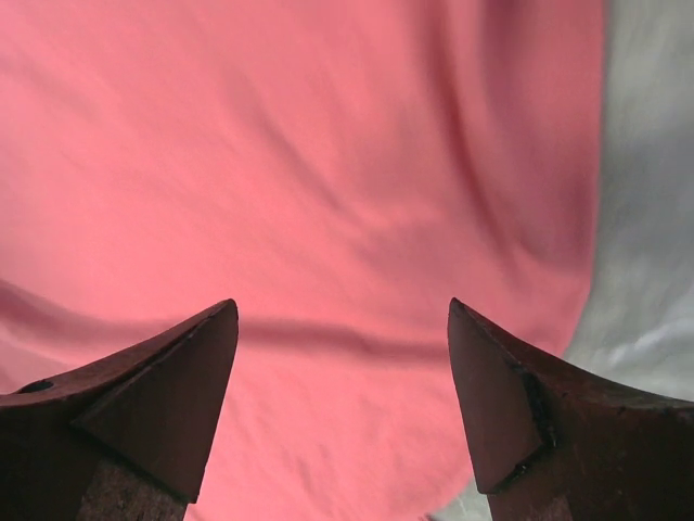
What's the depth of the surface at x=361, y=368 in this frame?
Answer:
23.5 cm, roughly.
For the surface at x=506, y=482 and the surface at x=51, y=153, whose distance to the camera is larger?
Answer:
The surface at x=51, y=153, it's more distant.
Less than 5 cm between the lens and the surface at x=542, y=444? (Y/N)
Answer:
N
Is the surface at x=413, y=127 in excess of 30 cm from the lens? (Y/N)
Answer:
N
